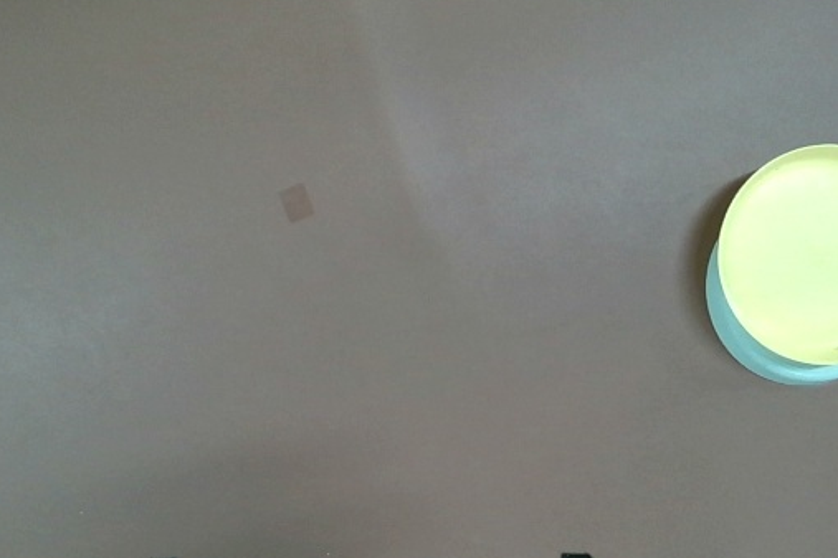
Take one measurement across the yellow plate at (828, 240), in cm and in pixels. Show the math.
Actual size ≈ 18.1 cm
Edge pixels: (827, 146), (827, 364)
Size in the image = 364 - 146 = 218 px
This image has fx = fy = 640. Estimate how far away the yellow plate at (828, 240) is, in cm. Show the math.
Depth = focal length × actual size / size in the image = 640 × 18.1 / 218 = 53.1 cm
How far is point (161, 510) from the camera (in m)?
0.581
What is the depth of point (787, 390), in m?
0.574
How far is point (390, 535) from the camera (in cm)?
58.2
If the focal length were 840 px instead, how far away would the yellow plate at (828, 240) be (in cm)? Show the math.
Depth = focal length × actual size / size in the image = 840 × 18.1 / 218 = 69.7 cm
